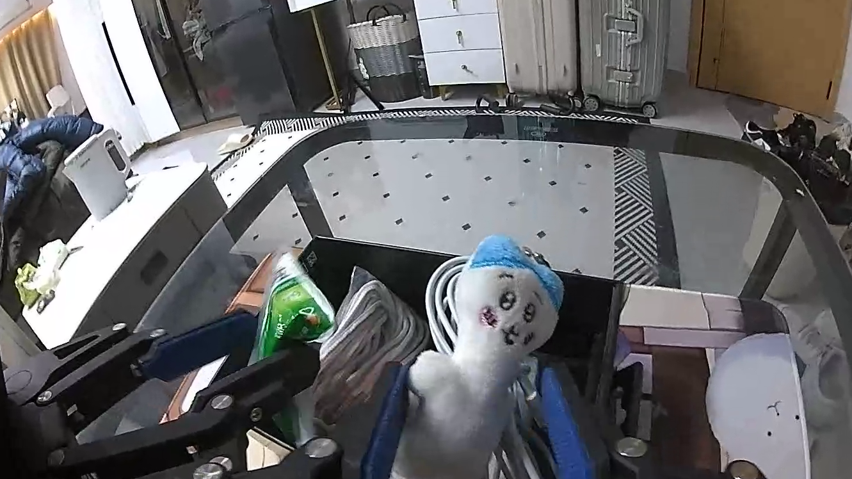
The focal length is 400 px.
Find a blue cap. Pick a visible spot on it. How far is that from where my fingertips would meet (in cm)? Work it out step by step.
Where the fingertips would meet: at (479, 384), depth ≈ 12.9 cm
Blue cap: at (497, 251), depth ≈ 12.8 cm
Ahead = object depth - fingertip depth = 12.8 - 12.9 = -0.1 cm
Right of the fingertips ≈ 0.6 cm
Down from the fingertips ≈ -4.4 cm
Distance = √(ahead² + right² + down²) = √((-0.1)² + 0.6² + (-4.4)²) = 4.4 cm
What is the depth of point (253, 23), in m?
1.411
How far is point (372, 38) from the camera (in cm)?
152.0
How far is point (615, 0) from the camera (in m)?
1.083
